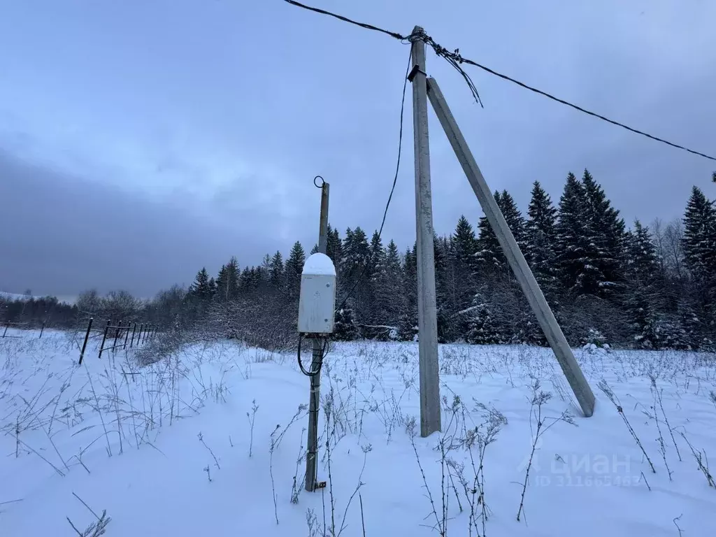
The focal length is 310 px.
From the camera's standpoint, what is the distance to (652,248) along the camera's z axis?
909 inches

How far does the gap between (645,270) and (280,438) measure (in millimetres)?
26919

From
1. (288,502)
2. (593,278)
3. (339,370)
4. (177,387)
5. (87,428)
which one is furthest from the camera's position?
(593,278)

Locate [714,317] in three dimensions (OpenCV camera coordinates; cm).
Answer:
(2010, 274, 1728)

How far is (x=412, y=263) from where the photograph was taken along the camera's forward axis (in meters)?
31.0

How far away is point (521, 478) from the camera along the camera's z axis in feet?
7.35

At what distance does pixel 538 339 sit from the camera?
60.6ft

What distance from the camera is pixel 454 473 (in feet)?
7.37

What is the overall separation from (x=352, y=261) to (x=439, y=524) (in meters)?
30.0

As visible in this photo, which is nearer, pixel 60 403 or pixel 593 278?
pixel 60 403

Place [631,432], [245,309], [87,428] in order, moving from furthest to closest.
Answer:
[245,309] > [87,428] > [631,432]

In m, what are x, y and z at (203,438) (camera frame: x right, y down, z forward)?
(-1.43, 1.57, 2.82)

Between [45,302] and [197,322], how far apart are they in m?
74.9

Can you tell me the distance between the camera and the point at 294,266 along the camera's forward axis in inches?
1436

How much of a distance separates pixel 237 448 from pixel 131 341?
18.2 meters

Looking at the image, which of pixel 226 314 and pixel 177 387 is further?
pixel 226 314

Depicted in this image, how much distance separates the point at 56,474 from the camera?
8.50ft

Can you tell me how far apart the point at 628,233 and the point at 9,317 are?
8016cm

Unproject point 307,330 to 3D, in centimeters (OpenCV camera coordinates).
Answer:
(-34, 41, 204)

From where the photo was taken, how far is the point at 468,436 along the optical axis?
251cm

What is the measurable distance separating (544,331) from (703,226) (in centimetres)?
2761

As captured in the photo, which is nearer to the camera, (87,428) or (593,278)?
(87,428)

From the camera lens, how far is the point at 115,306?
36.8 meters
